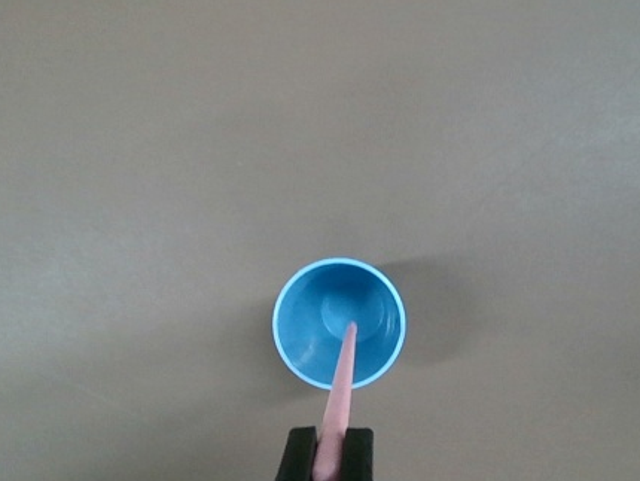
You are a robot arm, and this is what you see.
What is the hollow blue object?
A blue cup.
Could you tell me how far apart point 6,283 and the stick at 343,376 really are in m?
0.382
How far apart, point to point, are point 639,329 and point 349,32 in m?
0.318
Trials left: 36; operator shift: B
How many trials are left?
36 trials
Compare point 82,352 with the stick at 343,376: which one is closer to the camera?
stick at 343,376
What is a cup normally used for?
A cup is normally used for holding drinks.
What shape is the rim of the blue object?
The rim is round, like a circle.
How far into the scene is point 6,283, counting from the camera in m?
0.483
